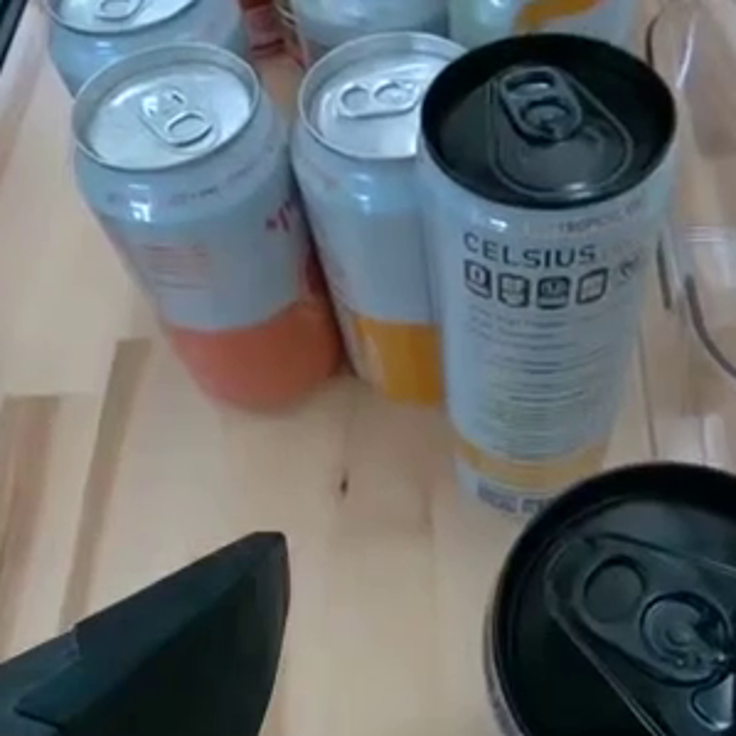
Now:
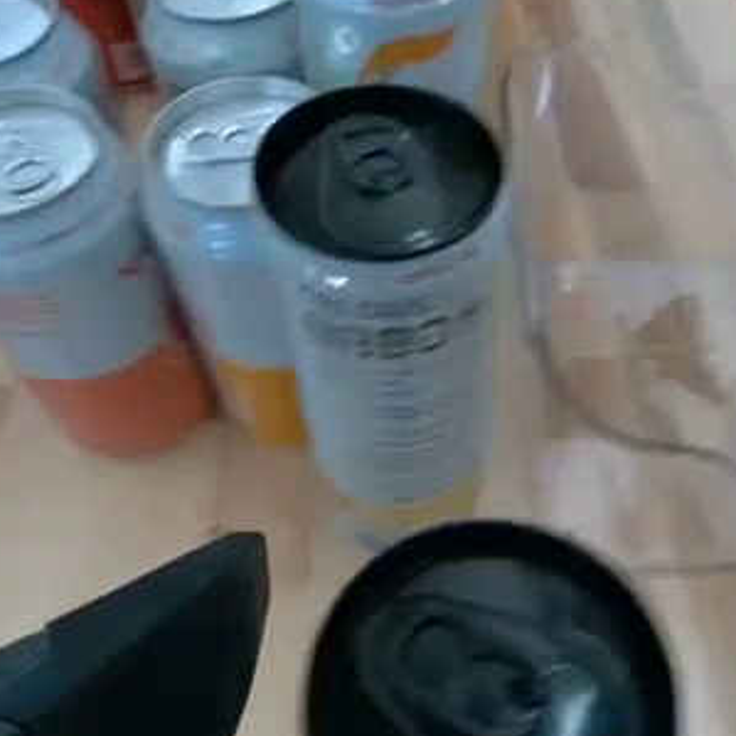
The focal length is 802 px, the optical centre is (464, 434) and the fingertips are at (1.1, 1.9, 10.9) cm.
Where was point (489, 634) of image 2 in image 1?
[672, 575]
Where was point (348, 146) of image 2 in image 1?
[513, 94]
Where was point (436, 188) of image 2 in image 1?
[602, 137]
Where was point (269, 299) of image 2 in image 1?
[415, 251]
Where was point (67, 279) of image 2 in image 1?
[220, 230]
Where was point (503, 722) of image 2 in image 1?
[689, 661]
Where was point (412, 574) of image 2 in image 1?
[585, 517]
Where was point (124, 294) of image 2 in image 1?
[269, 246]
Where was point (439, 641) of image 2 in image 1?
[622, 579]
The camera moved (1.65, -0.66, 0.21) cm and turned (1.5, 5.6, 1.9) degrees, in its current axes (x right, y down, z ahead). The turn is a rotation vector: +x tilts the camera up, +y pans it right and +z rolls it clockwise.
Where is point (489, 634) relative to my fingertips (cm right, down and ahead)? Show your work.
Same point in image 1: (672, 575)
Lens distortion: small
With the camera's turn undone = (672, 575) rotated by (-1.5, -5.6, -1.9) degrees = (596, 588)
Parallax in x = 596 - 489 = 107 px
Pixels from centre = 596 - 464 = 132 px
Depth = (focal length * move right - pixels from centre * move ahead) / parallax = (802 * 1.65 - 132 * 0.21) / 107 = (1323.3 - 27.72) / 107 = 1295.58 / 107 = 12.1 cm
Right of the camera = (x - centre x) * depth / focal length = (489 - 464) * 12.1 / 802 = 0.4 cm
Down from the camera = (y - centre y) * depth / focal length = (634 - 434) * 12.1 / 802 = 3.0 cm
Offset = (right, down, depth) - fingertips = (0.4, 3.0, 12.1) - (1.1, 1.9, 10.9) = (-0.7, 1.1, 1.2) cm
Would closing now pinch that exact spot? maybe
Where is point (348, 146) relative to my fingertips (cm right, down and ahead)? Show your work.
Same point in image 1: (513, 94)
Lens distortion: small
With the camera's turn undone = (513, 94) rotated by (-1.5, -5.6, -1.9) degrees = (424, 119)
Parallax in x = 424 - 348 = 76 px
Pixels from centre = 424 - 464 = -40 px
Depth = (focal length * move right - pixels from centre * move ahead) / parallax = (802 * 1.65 - (-40) * 0.21) / 76 = (1323.3 - (-8.4)) / 76 = 1331.7 / 76 = 17.5 cm
Right of the camera = (x - centre x) * depth / focal length = (348 - 464) * 17.5 / 802 = -2.5 cm
Down from the camera = (y - centre y) * depth / focal length = (146 - 434) * 17.5 / 802 = -6.3 cm
Offset = (right, down, depth) - fingertips = (-2.5, -6.3, 17.5) - (1.1, 1.9, 10.9) = (-3.6, -8.2, 6.6) cm
Would closing now pinch that exact spot? no
